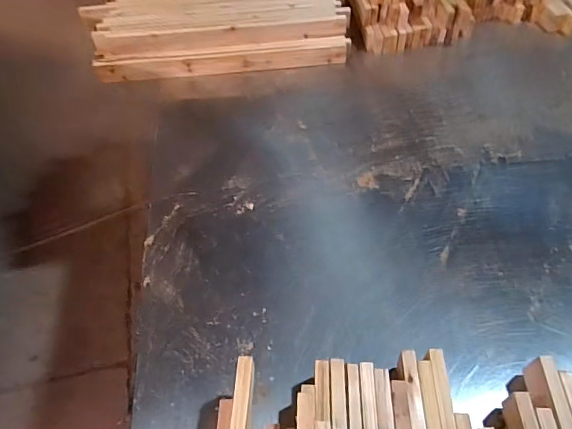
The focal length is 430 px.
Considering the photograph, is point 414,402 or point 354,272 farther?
point 354,272

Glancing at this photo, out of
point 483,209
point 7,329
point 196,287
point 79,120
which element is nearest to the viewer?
point 196,287

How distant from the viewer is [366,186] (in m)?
0.69

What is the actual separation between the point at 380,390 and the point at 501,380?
152mm

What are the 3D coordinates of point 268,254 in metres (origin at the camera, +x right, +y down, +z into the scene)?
(-0.024, 0.056, 0.606)

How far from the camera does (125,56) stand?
0.86 meters

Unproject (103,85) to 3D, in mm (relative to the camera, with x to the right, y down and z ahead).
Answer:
(-782, -551, 1863)

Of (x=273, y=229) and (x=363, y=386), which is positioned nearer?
(x=363, y=386)

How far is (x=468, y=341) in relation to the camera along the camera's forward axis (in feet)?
1.70

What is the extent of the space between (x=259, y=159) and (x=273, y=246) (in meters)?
0.18

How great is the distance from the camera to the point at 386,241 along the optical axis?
24.51 inches

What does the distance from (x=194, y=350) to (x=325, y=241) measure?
0.757 feet

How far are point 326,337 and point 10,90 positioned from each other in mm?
1835

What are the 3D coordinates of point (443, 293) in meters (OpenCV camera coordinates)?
(0.205, 0.102, 0.563)

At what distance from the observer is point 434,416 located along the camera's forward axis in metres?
0.42

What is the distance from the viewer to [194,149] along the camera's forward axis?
74.4cm

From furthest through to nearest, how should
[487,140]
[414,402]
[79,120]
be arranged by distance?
1. [79,120]
2. [487,140]
3. [414,402]

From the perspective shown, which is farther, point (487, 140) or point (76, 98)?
point (76, 98)

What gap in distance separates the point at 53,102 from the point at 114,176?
1.341 feet

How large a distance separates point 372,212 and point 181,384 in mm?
356

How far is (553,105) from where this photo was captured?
0.81 meters

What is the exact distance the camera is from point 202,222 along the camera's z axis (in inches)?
25.44

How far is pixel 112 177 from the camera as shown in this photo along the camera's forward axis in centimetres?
177.2
